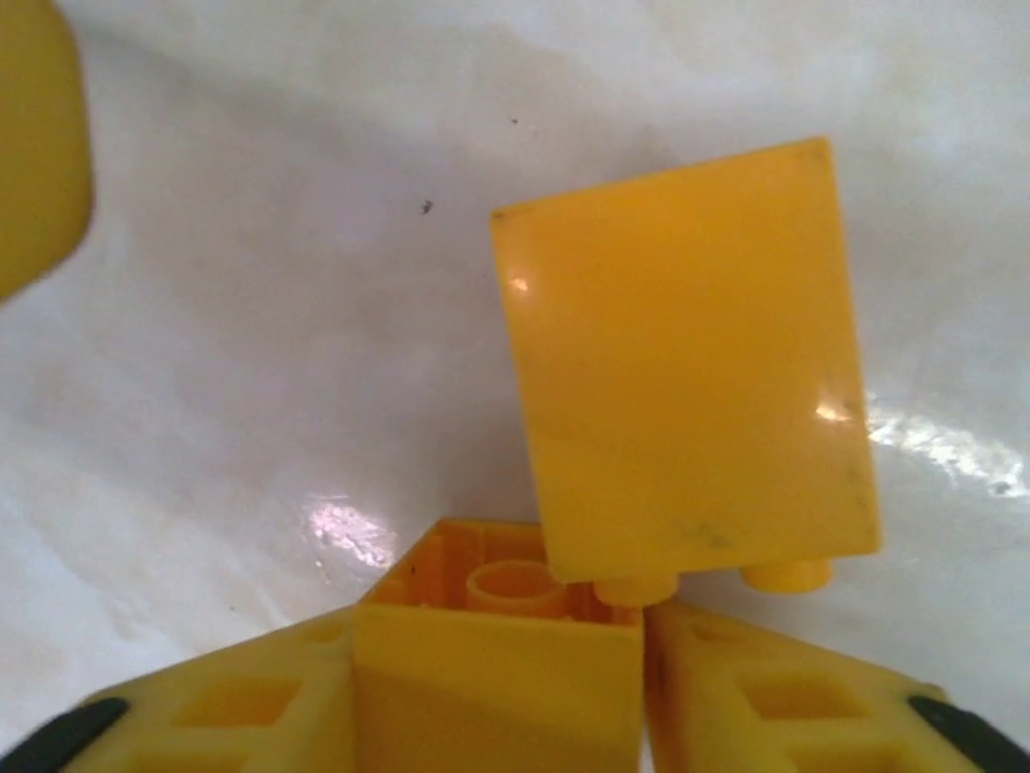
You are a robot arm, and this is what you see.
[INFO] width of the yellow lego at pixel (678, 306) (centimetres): 3
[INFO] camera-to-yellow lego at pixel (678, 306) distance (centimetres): 6
